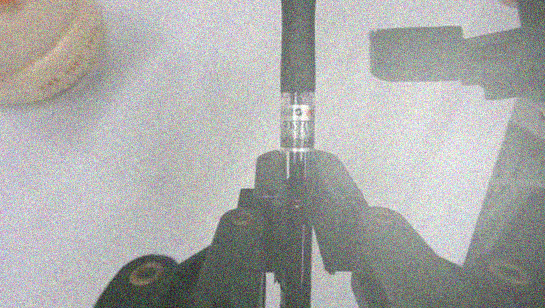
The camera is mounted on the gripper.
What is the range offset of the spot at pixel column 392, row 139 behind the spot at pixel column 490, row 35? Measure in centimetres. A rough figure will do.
8
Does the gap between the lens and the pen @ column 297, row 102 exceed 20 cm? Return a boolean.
false
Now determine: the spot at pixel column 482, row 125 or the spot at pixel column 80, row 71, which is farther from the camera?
spot at pixel column 482, row 125
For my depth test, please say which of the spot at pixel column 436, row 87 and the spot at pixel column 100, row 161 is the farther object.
spot at pixel column 436, row 87
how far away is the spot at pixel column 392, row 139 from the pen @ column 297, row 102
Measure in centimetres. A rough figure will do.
14
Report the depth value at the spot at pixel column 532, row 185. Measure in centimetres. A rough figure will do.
29
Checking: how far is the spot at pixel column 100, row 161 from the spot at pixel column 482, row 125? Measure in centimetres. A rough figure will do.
28
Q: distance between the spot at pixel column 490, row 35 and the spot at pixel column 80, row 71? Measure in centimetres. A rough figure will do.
23
